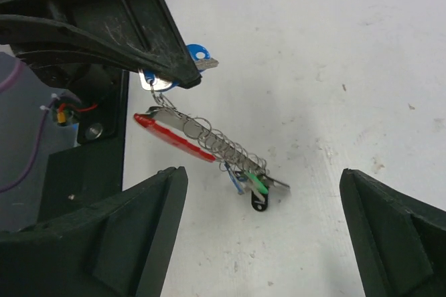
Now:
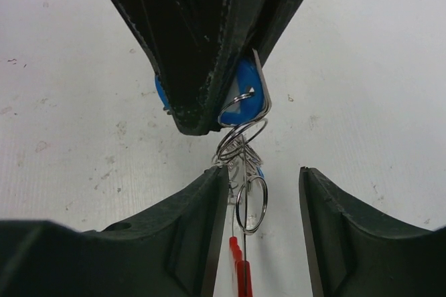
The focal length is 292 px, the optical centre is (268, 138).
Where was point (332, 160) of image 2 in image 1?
out of view
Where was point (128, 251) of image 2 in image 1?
on the gripper
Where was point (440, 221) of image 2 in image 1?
out of view
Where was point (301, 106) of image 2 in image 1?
[423, 112]
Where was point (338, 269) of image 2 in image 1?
on the gripper
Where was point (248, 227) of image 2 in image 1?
hidden
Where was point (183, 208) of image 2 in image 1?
on the gripper
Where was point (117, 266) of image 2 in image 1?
on the gripper
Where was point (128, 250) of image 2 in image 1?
on the gripper
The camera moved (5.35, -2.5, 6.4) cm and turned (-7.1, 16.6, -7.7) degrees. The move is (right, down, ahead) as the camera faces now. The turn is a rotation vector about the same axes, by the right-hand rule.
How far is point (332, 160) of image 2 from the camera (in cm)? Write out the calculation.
Match in image 1: out of view, so can't triangulate
Depth ≈ 33.0 cm
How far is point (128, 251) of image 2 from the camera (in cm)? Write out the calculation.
Match in image 1: it moves with the camera, so can't triangulate
Depth ≈ 4.6 cm
